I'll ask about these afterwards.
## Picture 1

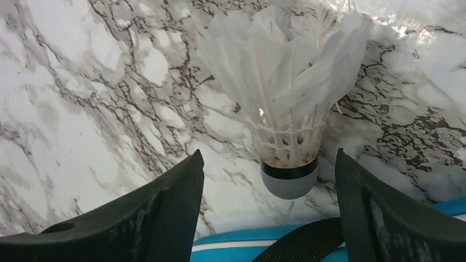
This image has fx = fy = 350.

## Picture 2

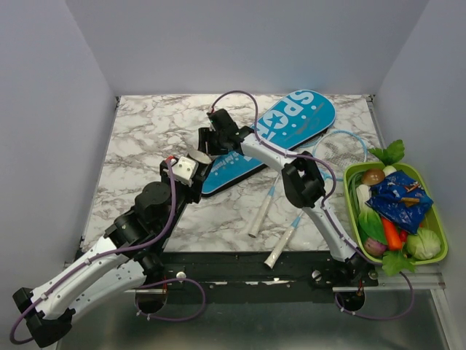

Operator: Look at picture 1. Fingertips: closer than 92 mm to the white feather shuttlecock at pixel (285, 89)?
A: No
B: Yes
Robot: B
